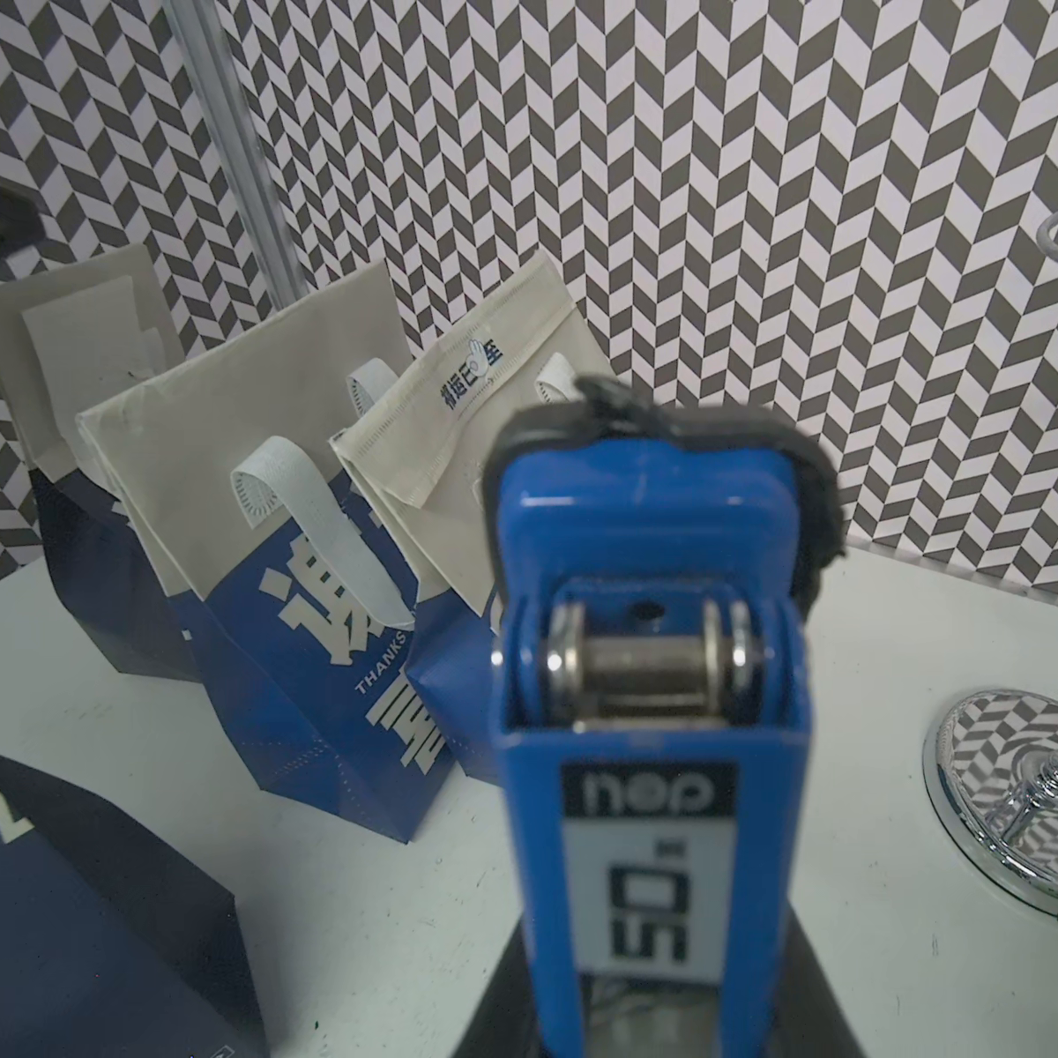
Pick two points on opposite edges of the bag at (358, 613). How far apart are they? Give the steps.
Physical size ≈ 26.6 cm
Opposite edges: (229, 340), (440, 785)
Apparent size = √((440 - 229)² + (785 - 340)²) = 492 px
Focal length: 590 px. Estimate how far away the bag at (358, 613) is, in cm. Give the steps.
Depth = focal length · physical size / apparent size = 590 · 26.6 / 492 = 31.9 cm
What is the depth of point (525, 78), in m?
0.478
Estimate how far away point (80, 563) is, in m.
0.396
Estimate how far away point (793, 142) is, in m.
0.429
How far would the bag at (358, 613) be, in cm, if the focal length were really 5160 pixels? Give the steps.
Depth = focal length · physical size / apparent size = 5160 · 26.6 / 492 = 279.0 cm
